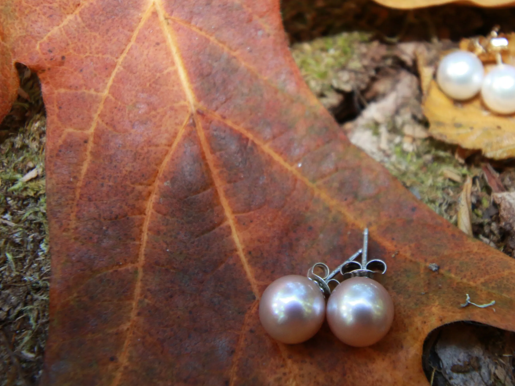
The distance from the camera to point (306,317) is 8.1 cm.
Seen from the camera, the dry leaf fragment near (500,128) lies at a depth of 10.7 cm.
The vector from the pair of pearl stud earring near (341,309) to point (306,317) has a length of 0.4 cm.
The depth of the pair of pearl stud earring near (341,309) is 8.1 cm.
Of point (506,103) and point (78,76), the lower depth value goes to point (78,76).
From where the picture was taken, point (49,5) is about 8.6 cm away.
As the crow flies, the dry leaf fragment near (500,128) to point (78,76) is 5.9 cm.
